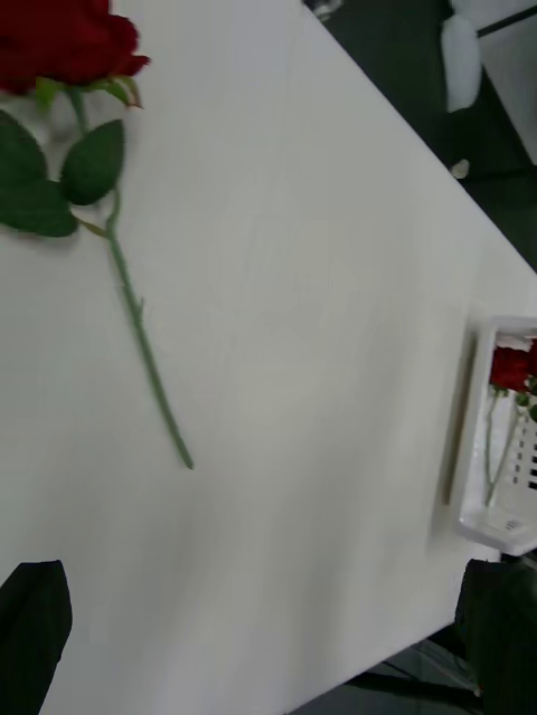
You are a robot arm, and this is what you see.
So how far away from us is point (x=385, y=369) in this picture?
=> Approximately 56.8 cm.
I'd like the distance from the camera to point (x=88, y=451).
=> Close to 31.1 cm.
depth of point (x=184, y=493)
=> About 37.1 cm from the camera.
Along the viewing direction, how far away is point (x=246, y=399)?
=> I'd estimate 40.9 cm.
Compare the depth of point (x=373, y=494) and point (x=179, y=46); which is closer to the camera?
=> Point (x=179, y=46) is nearer the lens.
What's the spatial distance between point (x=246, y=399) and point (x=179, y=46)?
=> About 29.0 cm apart.
